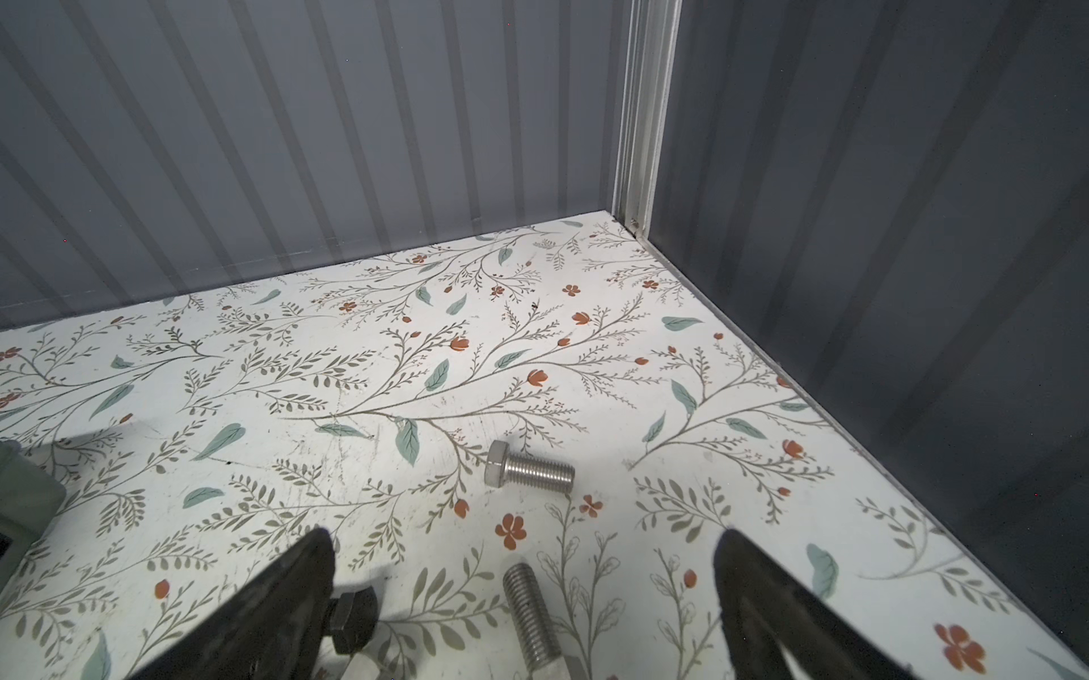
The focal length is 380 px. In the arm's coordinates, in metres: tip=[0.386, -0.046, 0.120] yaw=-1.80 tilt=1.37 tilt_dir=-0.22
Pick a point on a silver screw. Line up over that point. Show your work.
Silver screw: pixel (531, 612)
Going straight down, the gripper lands at: (532, 664)
Offset right in the image ~ -0.001 m
Offset up in the image ~ 0.016 m
Image right, in the arm's axes = (cos(yaw), sin(yaw)) = (cos(-1.80), sin(-1.80)) = (-0.227, -0.974)
Image up, in the arm's axes = (-sin(yaw), cos(yaw)) = (0.974, -0.227)
Move = offset right * image right + offset up * image up = -0.001 * (-0.227, -0.974) + 0.016 * (0.974, -0.227) = (0.016, -0.003) m
New position = tip + move = (0.386, -0.046) + (0.016, -0.003) = (0.402, -0.049) m
Distance to move = sqrt(0.016**2 + (-0.003)**2) = 0.016 m
Lined up before the move (within 0.02 m)? 0.016 < 0.02, so yes
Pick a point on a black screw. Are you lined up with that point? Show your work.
Black screw: pixel (353, 618)
Going straight down, the gripper lands at: (532, 664)
Offset right in the image ~ -0.078 m
Offset up in the image ~ 0.016 m
Image right, in the arm's axes = (cos(yaw), sin(yaw)) = (cos(-1.80), sin(-1.80)) = (-0.227, -0.974)
Image up, in the arm's axes = (-sin(yaw), cos(yaw)) = (0.974, -0.227)
Move = offset right * image right + offset up * image up = -0.078 * (-0.227, -0.974) + 0.016 * (0.974, -0.227) = (0.033, 0.072) m
New position = tip + move = (0.386, -0.046) + (0.033, 0.072) = (0.419, 0.026) m
Distance to move = sqrt(0.033**2 + 0.072**2) = 0.079 m
Lined up (within 0.02 m)? 0.079 >= 0.02, so no
